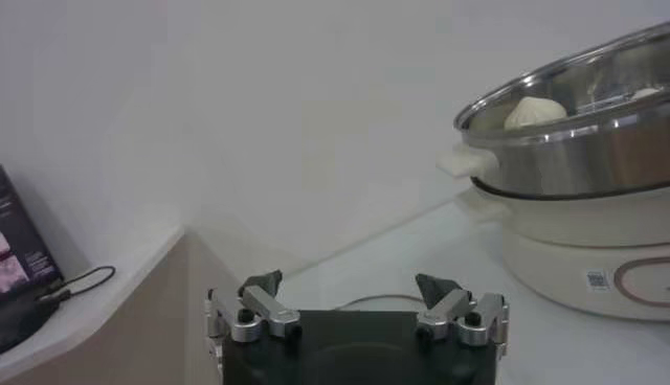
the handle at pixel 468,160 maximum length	6.7 centimeters
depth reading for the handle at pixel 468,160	36.9 centimeters
